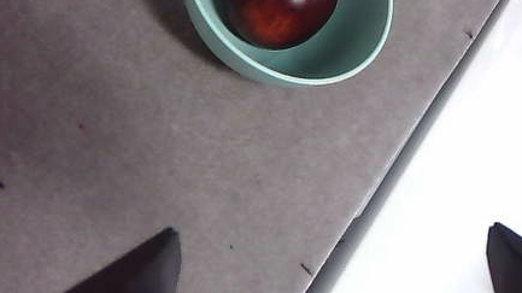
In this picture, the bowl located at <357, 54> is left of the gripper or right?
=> right
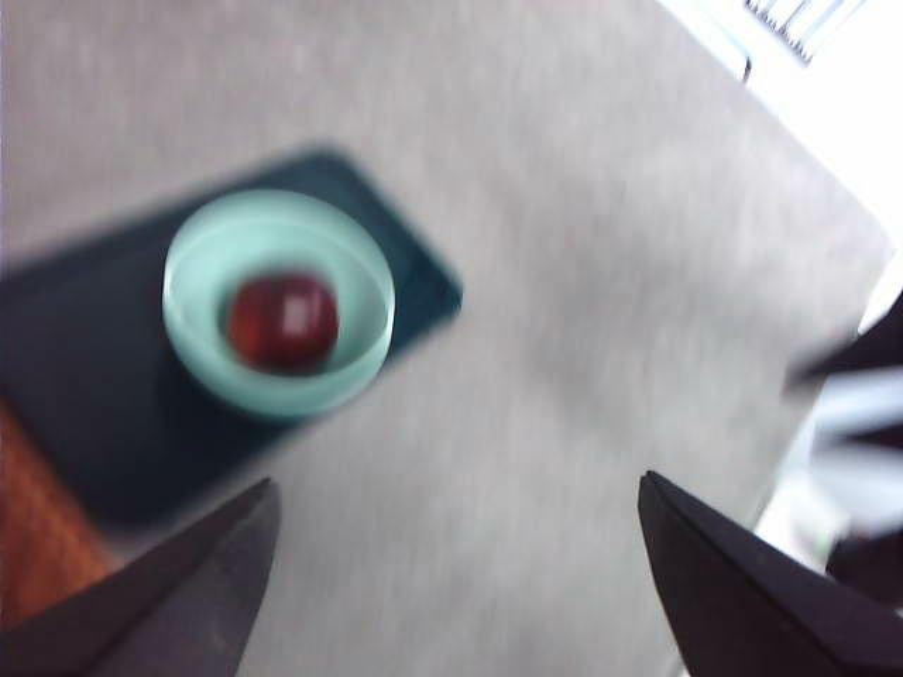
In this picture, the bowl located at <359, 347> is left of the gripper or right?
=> left
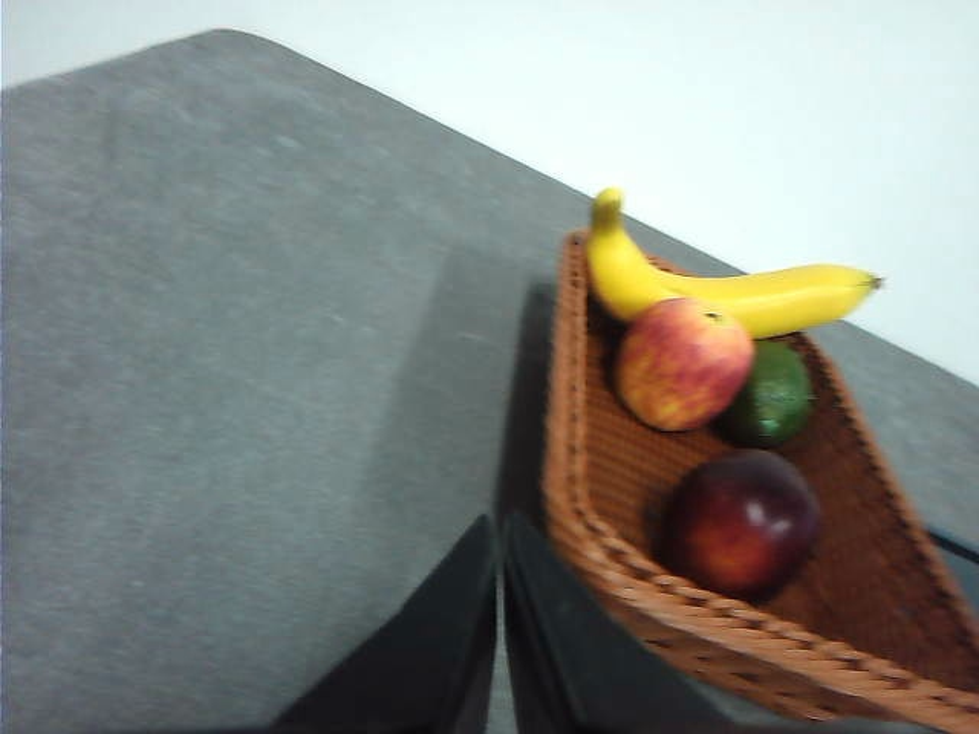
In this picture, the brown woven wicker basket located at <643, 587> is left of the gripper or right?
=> right
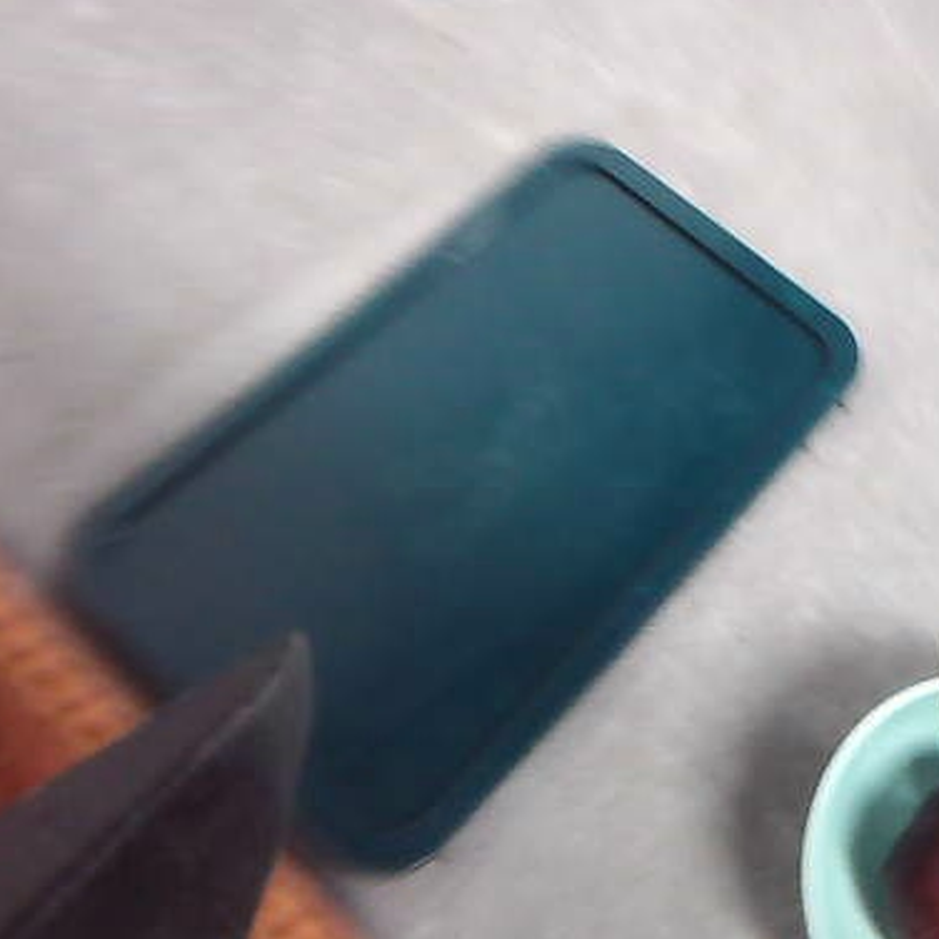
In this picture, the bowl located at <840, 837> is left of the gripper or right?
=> right
